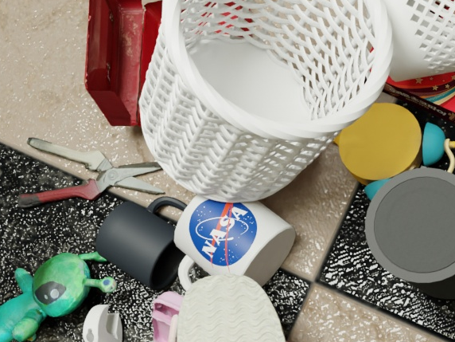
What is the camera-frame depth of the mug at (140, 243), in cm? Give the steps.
Edges: (159, 197), (159, 291)
True span parallel to the image plane ≈ 10.3 cm
Span in the image = 291 − 197 = 94 px
Focal length ≈ 730 px
Depth = focal length × true span ÷ span in the image = 730 × 10.3 ÷ 94 = 80.0 cm
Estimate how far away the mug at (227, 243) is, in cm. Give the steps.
Edges: (174, 238), (295, 238)
True span parallel to the image plane ≈ 12.7 cm
Span in the image = 295 − 174 = 121 px
Depth = focal length × true span ÷ span in the image = 730 × 12.7 ÷ 121 = 76.6 cm
